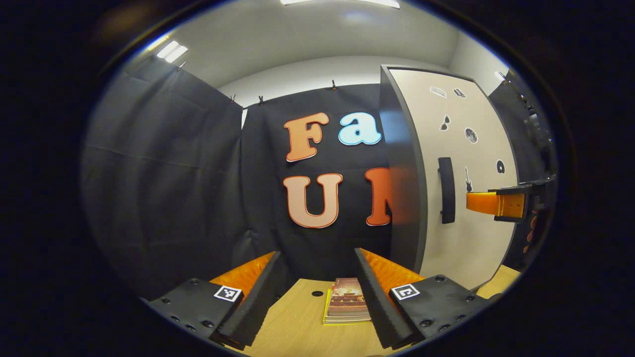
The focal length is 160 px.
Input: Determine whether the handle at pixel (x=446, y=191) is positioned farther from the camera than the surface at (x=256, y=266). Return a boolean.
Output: True
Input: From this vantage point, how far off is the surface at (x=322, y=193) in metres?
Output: 0.799 m.
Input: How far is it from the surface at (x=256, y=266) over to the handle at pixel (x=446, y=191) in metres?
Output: 0.327 m.
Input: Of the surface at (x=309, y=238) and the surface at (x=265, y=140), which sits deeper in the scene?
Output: The surface at (x=265, y=140).
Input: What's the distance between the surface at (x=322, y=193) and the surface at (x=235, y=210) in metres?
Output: 0.503 m.
